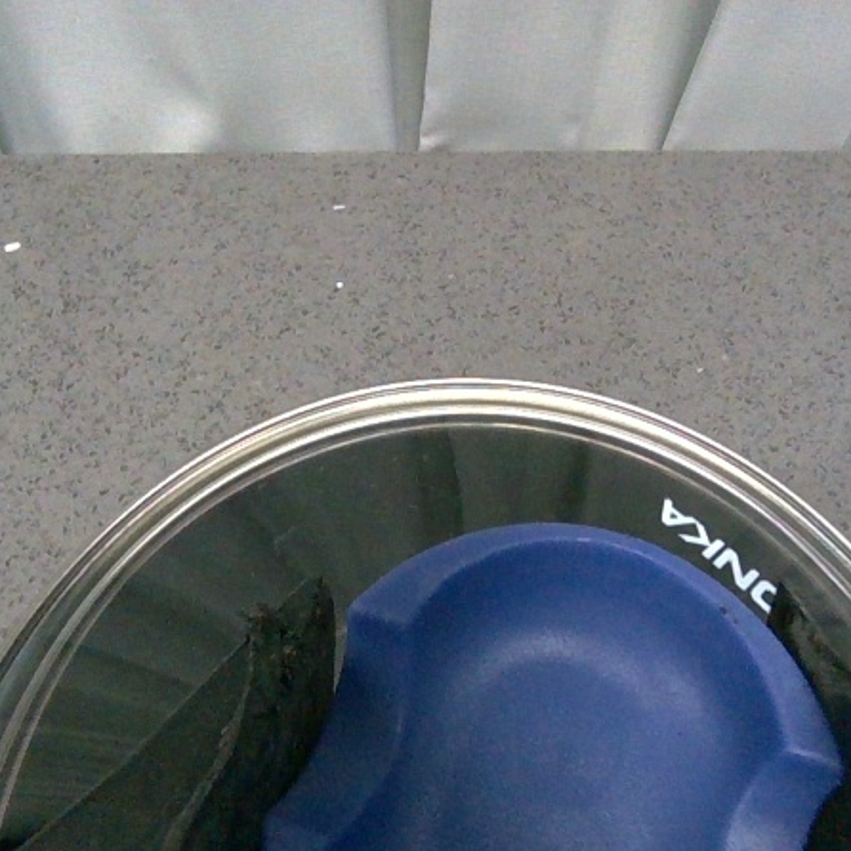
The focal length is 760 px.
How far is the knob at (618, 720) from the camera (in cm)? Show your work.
Actual size ≈ 5.1 cm
Edge pixels: (331, 720), (825, 720)
Size in the image = 825 − 331 = 494 px
Depth = focal length × actual size ÷ size in the image = 760 × 5.1 ÷ 494 = 7.8 cm
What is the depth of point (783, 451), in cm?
28.3
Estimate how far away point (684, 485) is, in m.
0.152
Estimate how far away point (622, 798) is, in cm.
8.0
